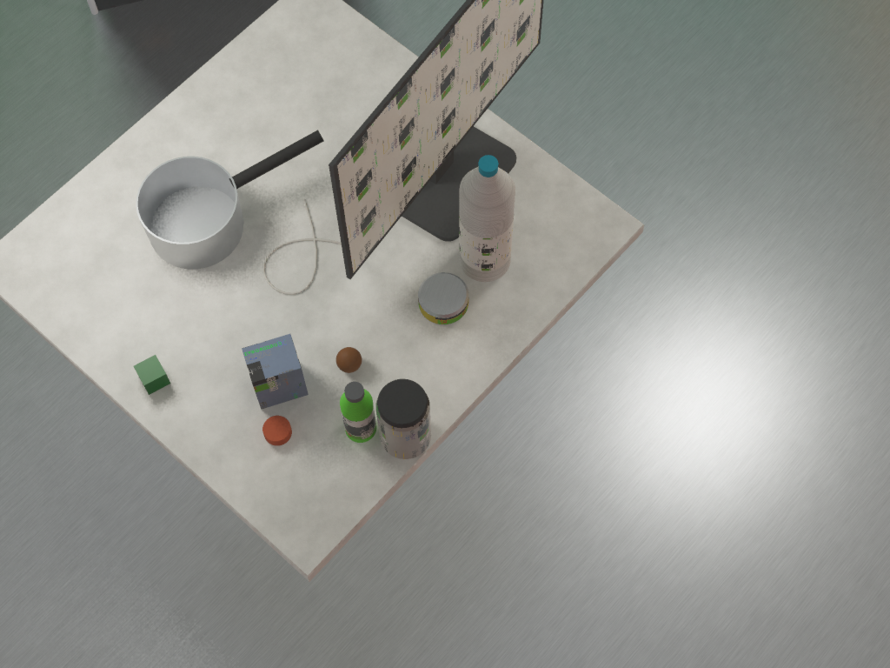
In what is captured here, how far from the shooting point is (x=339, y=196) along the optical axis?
82.31 inches

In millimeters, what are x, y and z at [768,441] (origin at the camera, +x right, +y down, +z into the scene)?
(748, 248, 3267)

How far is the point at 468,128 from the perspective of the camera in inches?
95.78

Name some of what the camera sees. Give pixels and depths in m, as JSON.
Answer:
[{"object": "monitor", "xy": [432, 129], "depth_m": 2.281}, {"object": "bottle", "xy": [486, 221], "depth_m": 2.218}]

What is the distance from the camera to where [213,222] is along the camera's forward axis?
8.066 feet

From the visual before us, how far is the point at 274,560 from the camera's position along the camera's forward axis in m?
3.160

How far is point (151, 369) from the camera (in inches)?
90.69

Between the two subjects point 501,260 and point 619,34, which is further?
point 619,34

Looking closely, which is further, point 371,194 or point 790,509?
point 790,509

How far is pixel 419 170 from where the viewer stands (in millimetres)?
2332

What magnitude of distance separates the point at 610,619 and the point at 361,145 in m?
1.458

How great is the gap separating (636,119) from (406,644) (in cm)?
146.6

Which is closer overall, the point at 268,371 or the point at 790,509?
the point at 268,371

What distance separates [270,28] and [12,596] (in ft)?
4.602

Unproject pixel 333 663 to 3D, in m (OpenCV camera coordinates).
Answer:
(-0.242, 0.712, 3.064)

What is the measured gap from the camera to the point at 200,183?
2482 millimetres

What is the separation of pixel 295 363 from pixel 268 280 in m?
0.237

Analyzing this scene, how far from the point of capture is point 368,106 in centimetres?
256.0
